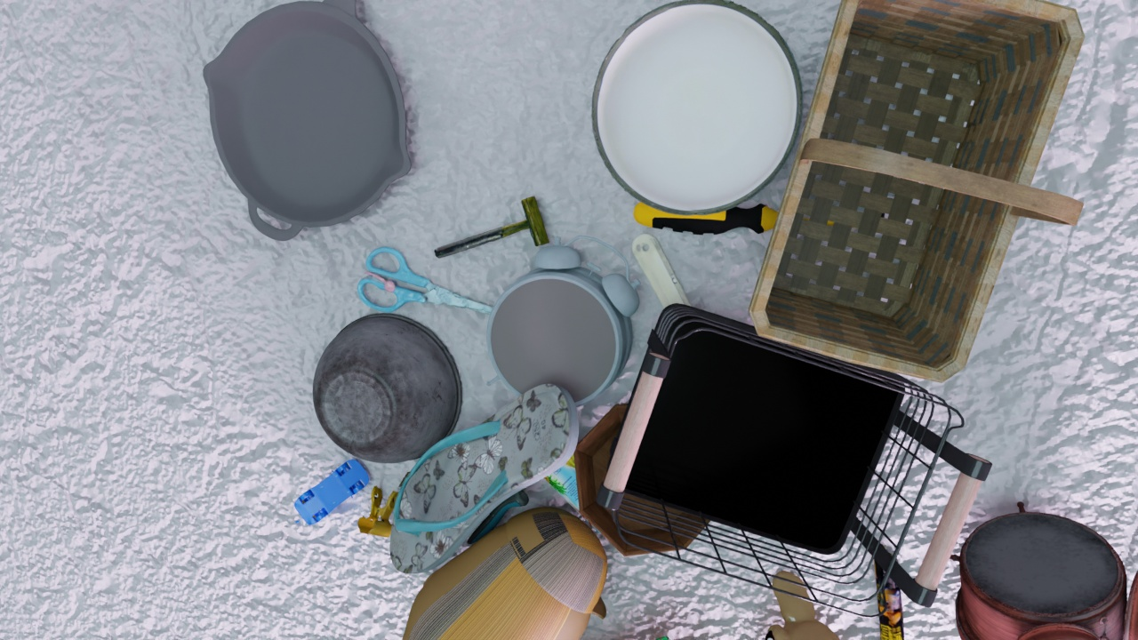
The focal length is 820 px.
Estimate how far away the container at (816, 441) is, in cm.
59.9
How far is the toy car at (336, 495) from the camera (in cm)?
81.5
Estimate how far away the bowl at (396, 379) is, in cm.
74.6
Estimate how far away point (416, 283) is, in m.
0.74
